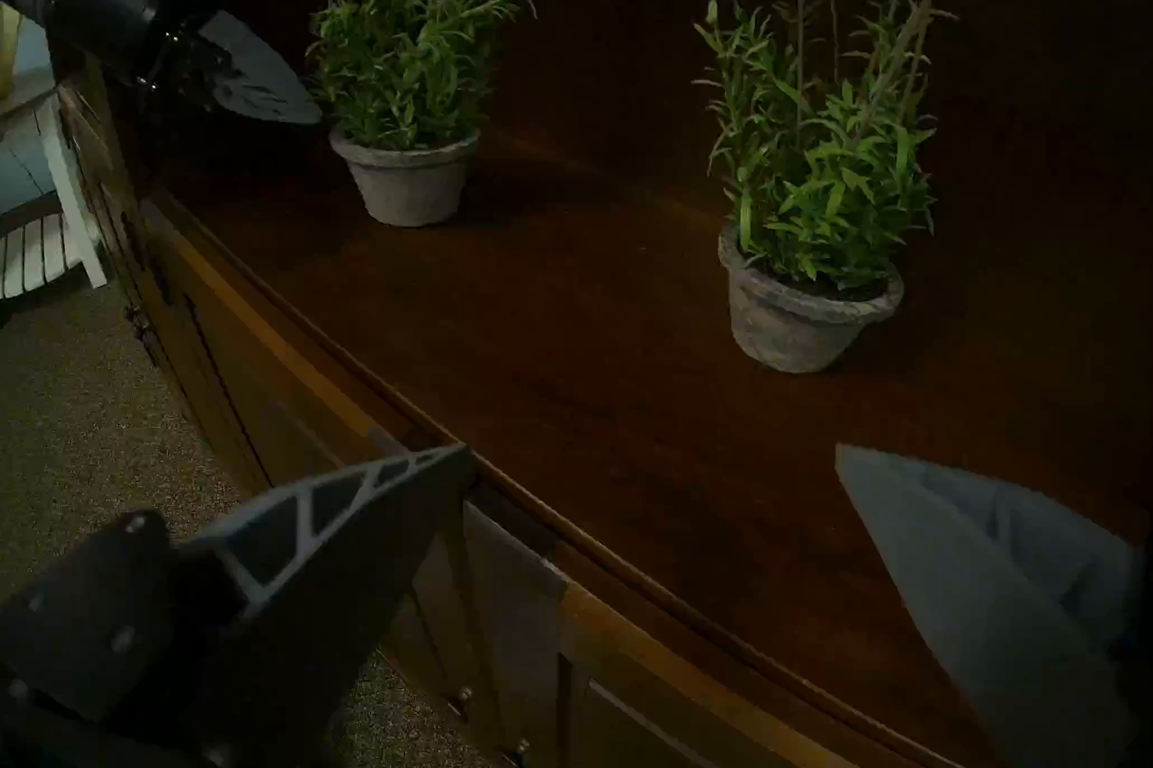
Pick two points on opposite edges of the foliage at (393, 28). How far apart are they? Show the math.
Actual size ~ 10.3 cm
Edge pixels: (330, 5), (493, 65)
Size in pixels = sqrt((493 - 330)**2 + (65 - 5)**2) = 174 px
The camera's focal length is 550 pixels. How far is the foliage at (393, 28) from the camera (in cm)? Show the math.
Distance from the camera = focal length * actual size / size in pixels = 550 * 10.3 / 174 = 32.6 cm
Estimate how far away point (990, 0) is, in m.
0.277
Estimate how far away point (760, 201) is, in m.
0.261
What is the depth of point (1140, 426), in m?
0.298
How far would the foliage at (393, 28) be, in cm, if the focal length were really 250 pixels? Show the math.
Distance from the camera = focal length * actual size / size in pixels = 250 * 10.3 / 174 = 14.8 cm
